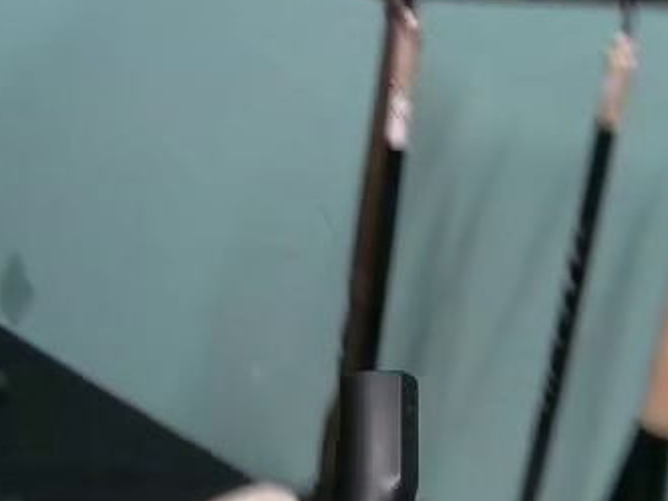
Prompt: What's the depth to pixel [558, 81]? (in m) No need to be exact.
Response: 0.45 m

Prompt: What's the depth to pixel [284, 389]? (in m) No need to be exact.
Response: 0.64 m

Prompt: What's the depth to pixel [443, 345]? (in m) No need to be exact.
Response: 0.52 m

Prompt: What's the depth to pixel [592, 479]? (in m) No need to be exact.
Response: 0.49 m

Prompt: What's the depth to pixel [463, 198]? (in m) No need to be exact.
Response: 0.50 m

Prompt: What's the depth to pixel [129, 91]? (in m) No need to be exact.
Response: 0.70 m

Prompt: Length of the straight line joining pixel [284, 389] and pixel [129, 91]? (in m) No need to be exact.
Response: 0.30 m

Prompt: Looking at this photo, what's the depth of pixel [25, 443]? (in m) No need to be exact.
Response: 0.54 m

